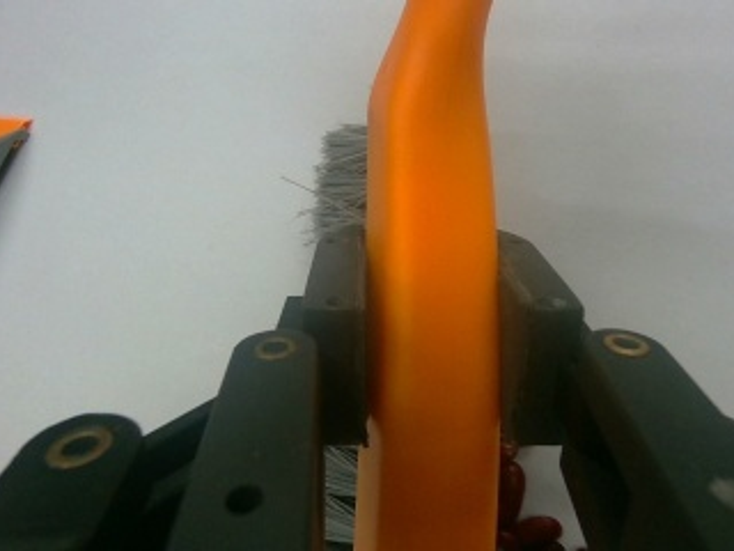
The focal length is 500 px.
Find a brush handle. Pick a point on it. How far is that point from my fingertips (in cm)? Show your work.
Where the fingertips would meet: at (423, 313), depth ~ 11.2 cm
Brush handle: at (427, 460), depth ~ 8.1 cm
Forward = object depth - fingertip depth = 8.1 - 11.2 = -3.1 cm
Right of the fingertips ~ -0.2 cm
Down from the fingertips ~ 2.2 cm
Straight-line distance = sqrt(forward**2 + right**2 + down**2) = sqrt((-3.1)**2 + (-0.2)**2 + 2.2**2) = 3.8 cm
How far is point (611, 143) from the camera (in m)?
0.142
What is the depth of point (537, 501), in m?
0.110
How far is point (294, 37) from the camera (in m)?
0.190
